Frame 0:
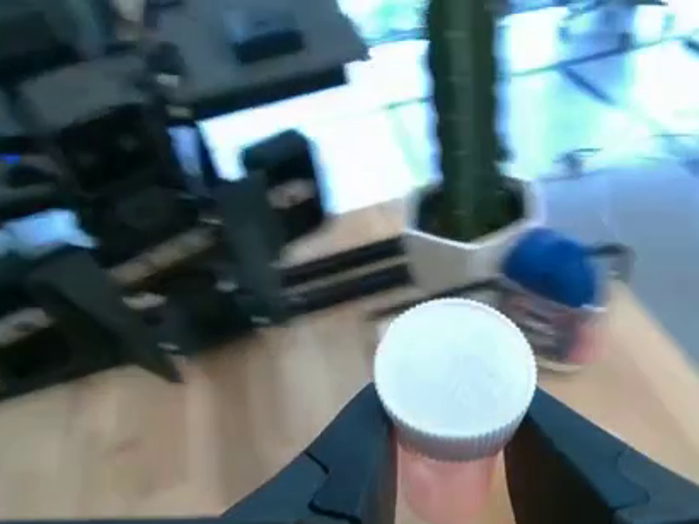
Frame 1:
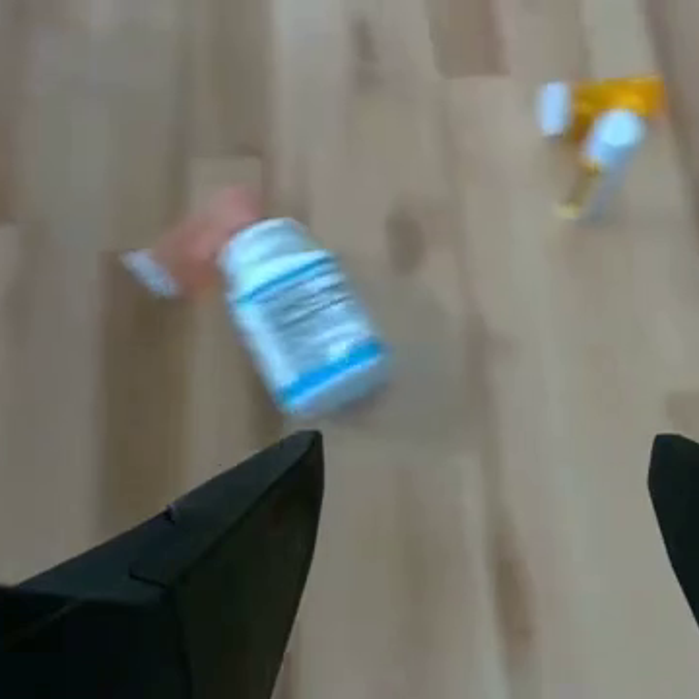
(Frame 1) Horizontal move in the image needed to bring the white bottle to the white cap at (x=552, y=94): right.
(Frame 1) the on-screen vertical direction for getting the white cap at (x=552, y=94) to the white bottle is down
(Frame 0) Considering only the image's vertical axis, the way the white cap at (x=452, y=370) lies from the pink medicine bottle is up.
